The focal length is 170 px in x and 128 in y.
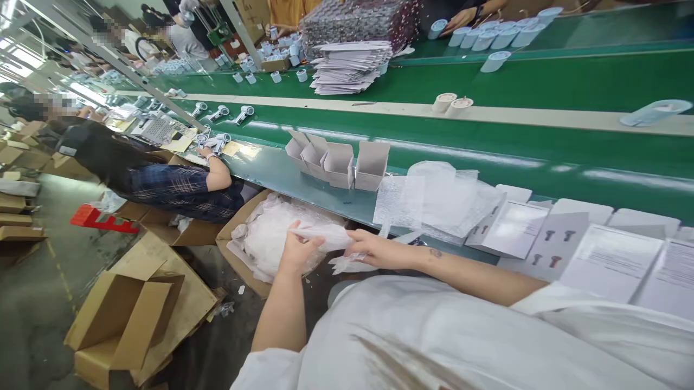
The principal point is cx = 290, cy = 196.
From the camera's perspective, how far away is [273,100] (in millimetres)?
1009

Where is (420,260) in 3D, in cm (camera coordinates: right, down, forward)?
(21.8, 14.4, 28.7)

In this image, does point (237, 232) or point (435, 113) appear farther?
point (237, 232)

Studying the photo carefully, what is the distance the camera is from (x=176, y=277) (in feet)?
4.39

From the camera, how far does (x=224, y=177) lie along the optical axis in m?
0.79

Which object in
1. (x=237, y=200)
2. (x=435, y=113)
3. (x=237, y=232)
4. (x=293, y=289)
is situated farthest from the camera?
(x=237, y=200)

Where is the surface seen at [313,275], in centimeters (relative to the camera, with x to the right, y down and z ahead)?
(16.3, 75.9, 122.9)

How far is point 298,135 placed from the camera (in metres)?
0.57

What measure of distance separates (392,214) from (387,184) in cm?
13.7

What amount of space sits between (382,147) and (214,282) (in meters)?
1.77

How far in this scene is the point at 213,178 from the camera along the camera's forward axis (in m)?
0.76

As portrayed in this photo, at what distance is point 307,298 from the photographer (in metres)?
1.28

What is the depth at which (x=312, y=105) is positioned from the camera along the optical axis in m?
0.88

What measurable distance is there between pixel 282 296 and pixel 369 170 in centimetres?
44.3

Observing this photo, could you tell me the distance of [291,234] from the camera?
391 mm

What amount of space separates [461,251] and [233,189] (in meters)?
1.02

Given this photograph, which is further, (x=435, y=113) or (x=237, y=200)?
(x=237, y=200)

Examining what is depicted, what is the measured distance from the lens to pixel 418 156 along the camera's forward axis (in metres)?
0.60

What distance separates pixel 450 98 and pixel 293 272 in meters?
0.89

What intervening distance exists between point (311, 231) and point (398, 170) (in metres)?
0.46

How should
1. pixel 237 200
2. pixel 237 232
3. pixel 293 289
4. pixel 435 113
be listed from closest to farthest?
pixel 293 289 → pixel 435 113 → pixel 237 232 → pixel 237 200

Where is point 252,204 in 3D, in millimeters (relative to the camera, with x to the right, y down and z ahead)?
(-198, 57, 884)
